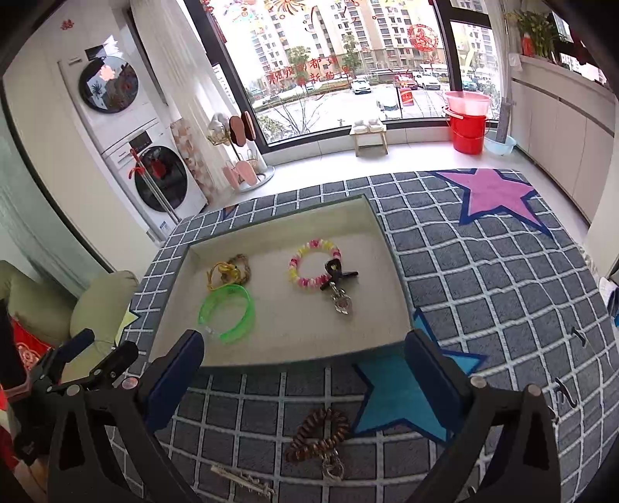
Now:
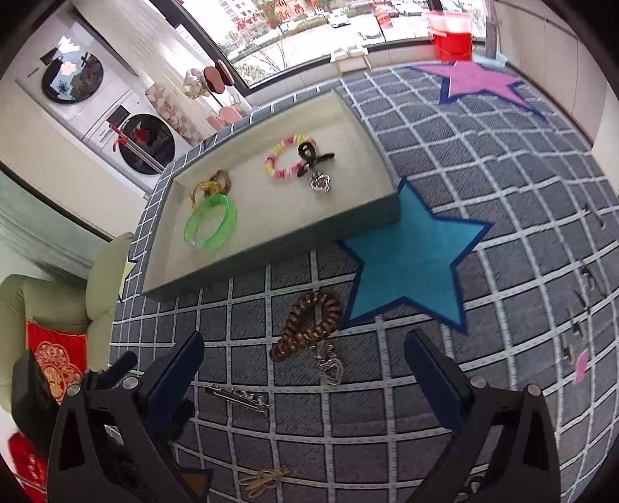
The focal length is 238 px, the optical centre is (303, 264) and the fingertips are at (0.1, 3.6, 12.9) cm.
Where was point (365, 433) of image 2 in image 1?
out of view
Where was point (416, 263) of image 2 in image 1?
[417, 391]
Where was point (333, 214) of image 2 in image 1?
[354, 350]
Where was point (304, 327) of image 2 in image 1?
[314, 437]
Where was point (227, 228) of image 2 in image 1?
[245, 327]
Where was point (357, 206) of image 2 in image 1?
[378, 346]
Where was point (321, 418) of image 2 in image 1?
out of view
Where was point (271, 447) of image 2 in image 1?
out of view
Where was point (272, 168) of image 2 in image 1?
[296, 274]
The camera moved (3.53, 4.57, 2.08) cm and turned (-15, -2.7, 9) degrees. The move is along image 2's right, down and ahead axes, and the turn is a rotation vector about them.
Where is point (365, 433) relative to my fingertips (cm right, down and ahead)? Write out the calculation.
In image 1: out of view, so can't triangulate
Depth by eye ≈ 12.2 cm
Right of the camera ≈ 4.1 cm
Down from the camera ≈ 11.1 cm
Offset = (right, down, depth) - fingertips = (4.1, 11.1, 12.2) - (0.1, 3.6, 12.9) = (4.0, 7.5, -0.7) cm
Between the fingers? no
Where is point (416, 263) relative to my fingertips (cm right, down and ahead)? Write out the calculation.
In image 1: (417, 391)
Lens distortion: too large to triangulate
Depth by eye ≈ 15.5 cm
Right of the camera ≈ 8.0 cm
Down from the camera ≈ -0.1 cm
Offset = (right, down, depth) - fingertips = (8.0, -0.1, 15.5) - (0.1, 3.6, 12.9) = (7.9, -3.7, 2.6) cm
Between the fingers? no
